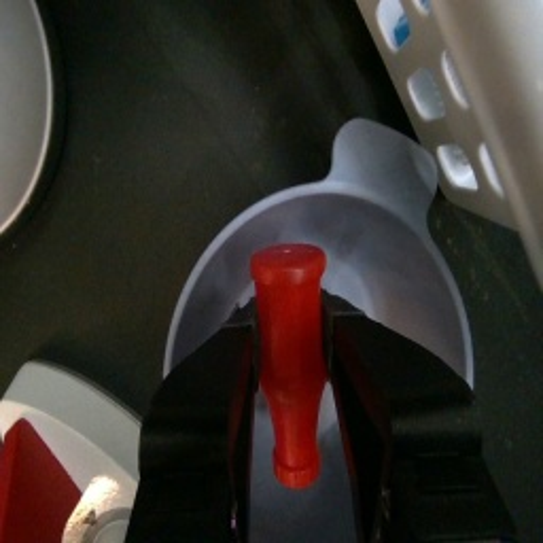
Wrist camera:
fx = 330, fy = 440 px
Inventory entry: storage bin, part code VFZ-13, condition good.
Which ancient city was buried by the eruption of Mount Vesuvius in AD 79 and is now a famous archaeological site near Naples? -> Pompeii
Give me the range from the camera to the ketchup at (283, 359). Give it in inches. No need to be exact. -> About 5 inches
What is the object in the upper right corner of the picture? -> It is a pale, basket-like object with rows of holes in its side.
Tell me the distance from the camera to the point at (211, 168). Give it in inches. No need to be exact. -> About 7 inches
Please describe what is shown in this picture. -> A black gripper is positioned over a dark surface with a red, bottle-shaped object between its fingers, surrounded by several grey, white and red items.
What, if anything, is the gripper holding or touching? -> It is holding a red, bottle-shaped object.
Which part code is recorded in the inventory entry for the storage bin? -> VFZ-13
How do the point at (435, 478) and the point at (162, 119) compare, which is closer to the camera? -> The point at (435, 478)
